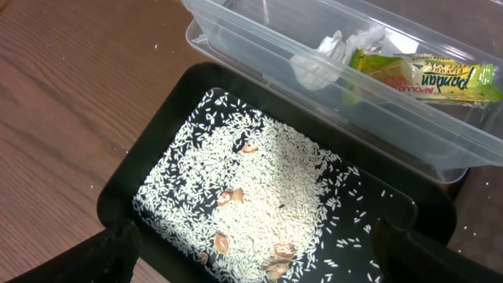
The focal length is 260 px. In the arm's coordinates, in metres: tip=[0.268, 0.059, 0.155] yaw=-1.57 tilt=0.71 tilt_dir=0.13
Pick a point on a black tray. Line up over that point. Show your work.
Black tray: at (207, 77)
Where the gripper would land: (270, 216)
Offset right in the picture ≈ -0.066 m
Offset up in the picture ≈ 0.144 m
Picture right, in the arm's axes = (cos(yaw), sin(yaw)) = (cos(-1.57), sin(-1.57)) = (0.001, -1.000)
Picture up, in the arm's axes = (-sin(yaw), cos(yaw)) = (1.000, 0.001)
Move = offset right × picture right + offset up × picture up = -0.066 × (0.001, -1.000) + 0.144 × (1.000, 0.001) = (0.144, 0.066) m
Goal = tip + move = (0.268, 0.059) + (0.144, 0.066) = (0.412, 0.125) m
Distance to move = √(0.144² + 0.066²) = 0.158 m
Lined up before moving (within 0.02 m)? 0.158 ≥ 0.02, so no
